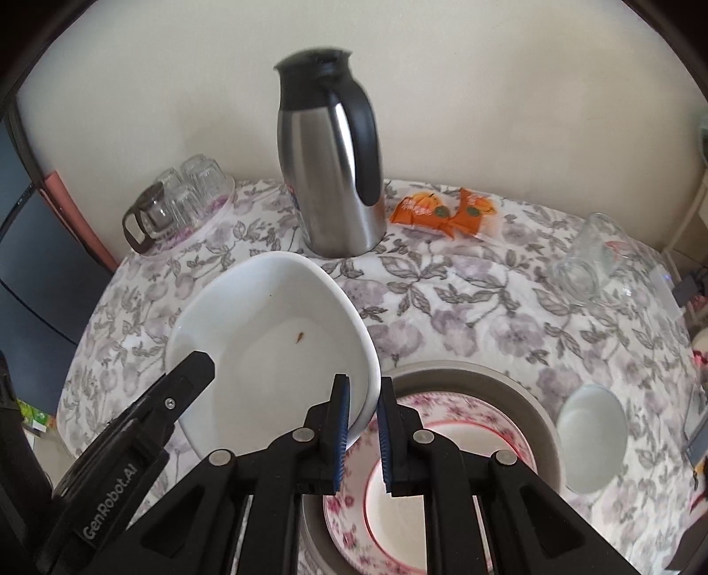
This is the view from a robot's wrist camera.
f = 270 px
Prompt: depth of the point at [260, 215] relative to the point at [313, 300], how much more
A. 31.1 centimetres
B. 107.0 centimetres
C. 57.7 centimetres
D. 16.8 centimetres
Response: A

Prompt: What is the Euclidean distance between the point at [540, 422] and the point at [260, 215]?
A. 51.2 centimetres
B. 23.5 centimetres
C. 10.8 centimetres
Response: A

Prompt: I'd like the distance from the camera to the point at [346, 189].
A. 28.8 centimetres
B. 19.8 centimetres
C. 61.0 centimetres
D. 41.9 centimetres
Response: A

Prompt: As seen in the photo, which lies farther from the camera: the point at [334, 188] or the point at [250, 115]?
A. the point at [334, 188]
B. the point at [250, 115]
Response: B

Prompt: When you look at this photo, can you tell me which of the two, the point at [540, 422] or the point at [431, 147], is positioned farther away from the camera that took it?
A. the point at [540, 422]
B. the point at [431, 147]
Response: B

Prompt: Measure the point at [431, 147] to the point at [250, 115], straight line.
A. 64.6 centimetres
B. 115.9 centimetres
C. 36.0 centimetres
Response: C

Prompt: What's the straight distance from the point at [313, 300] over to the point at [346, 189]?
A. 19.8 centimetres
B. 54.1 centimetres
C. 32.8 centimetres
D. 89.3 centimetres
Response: A

